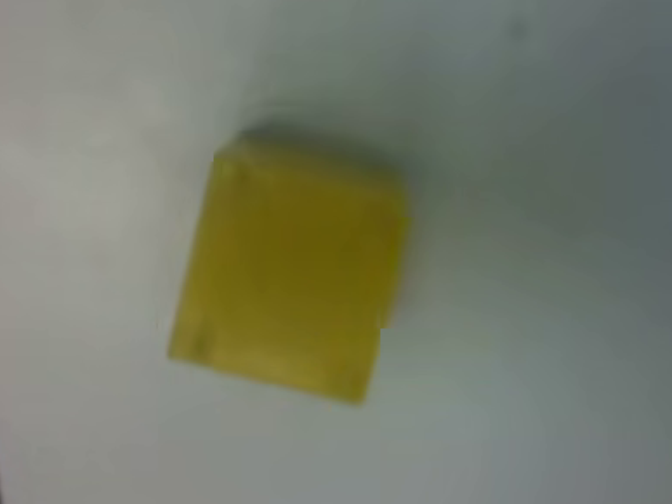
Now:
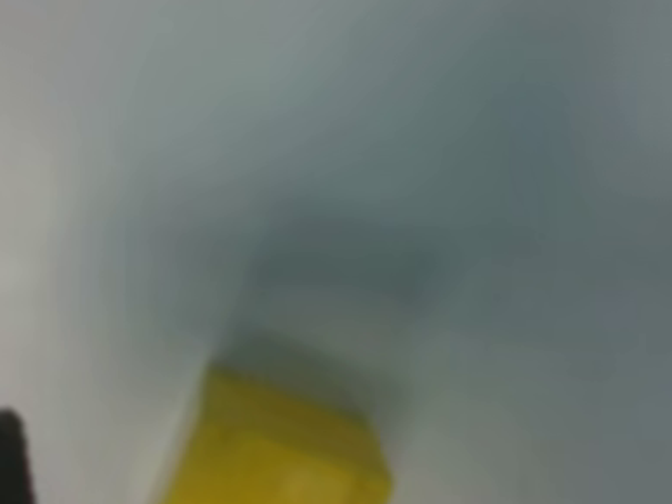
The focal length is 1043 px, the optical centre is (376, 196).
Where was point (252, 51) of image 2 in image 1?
out of view
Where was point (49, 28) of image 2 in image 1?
out of view
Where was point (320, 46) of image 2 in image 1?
out of view
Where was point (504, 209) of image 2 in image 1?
out of view
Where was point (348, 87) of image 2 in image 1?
out of view
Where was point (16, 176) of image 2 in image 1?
out of view
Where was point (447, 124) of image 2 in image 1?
out of view
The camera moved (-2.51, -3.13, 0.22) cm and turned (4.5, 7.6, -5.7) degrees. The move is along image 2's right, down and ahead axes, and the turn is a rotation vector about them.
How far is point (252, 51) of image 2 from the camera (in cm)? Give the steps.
Same point in image 1: out of view, so can't triangulate
Depth by eye ≈ 22.7 cm
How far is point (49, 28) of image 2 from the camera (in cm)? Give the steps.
Same point in image 1: out of view, so can't triangulate
Depth by eye ≈ 22.1 cm
